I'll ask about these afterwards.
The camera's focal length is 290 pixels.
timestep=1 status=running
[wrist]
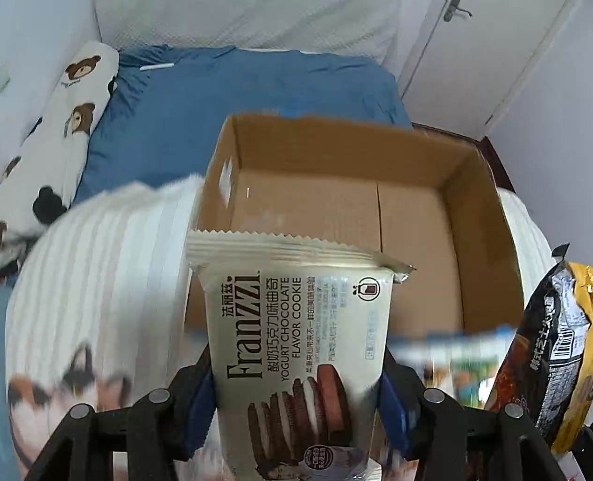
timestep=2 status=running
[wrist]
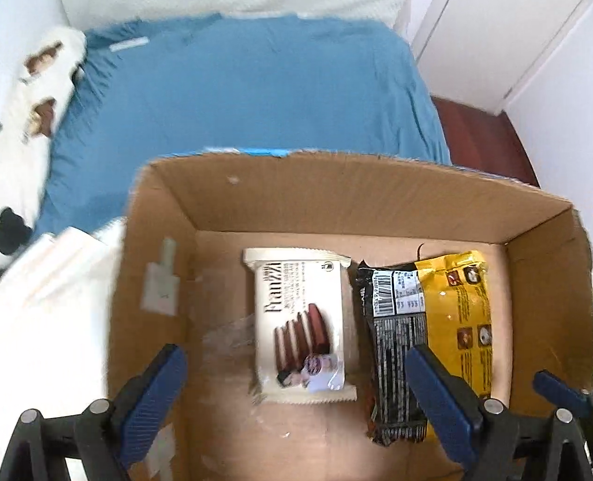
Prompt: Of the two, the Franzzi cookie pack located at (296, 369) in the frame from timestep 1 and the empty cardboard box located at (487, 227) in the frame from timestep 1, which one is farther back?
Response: empty cardboard box

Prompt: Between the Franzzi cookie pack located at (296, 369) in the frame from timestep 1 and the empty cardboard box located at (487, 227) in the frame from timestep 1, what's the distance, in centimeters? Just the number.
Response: 31.0

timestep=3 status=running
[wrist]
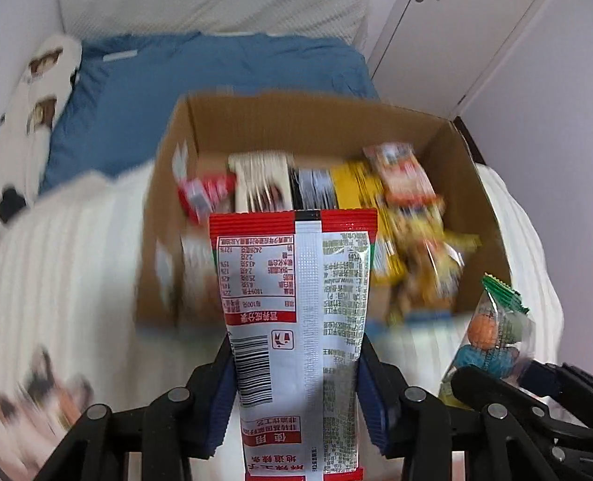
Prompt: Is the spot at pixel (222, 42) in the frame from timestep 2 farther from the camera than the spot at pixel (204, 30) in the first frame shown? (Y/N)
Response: N

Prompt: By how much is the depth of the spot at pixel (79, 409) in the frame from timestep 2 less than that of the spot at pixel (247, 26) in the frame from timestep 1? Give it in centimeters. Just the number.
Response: 86.2

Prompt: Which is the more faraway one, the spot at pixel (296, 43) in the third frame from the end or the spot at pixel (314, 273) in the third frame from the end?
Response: spot at pixel (296, 43) in the third frame from the end

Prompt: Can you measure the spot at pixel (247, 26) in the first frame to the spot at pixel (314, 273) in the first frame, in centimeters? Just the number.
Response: 141.0

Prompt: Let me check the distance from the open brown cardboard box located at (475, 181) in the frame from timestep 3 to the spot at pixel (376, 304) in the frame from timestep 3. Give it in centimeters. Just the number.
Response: 17.2

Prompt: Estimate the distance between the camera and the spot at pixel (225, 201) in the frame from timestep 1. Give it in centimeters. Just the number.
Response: 32.3

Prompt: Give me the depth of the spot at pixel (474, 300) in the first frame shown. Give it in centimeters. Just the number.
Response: 29.6

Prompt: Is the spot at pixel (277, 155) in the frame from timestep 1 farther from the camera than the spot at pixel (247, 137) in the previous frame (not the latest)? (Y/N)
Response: N

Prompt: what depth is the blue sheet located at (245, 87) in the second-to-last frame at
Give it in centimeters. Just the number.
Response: 75.9

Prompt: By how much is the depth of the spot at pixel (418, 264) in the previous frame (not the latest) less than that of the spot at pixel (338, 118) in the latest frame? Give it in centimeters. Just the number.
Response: 9.8

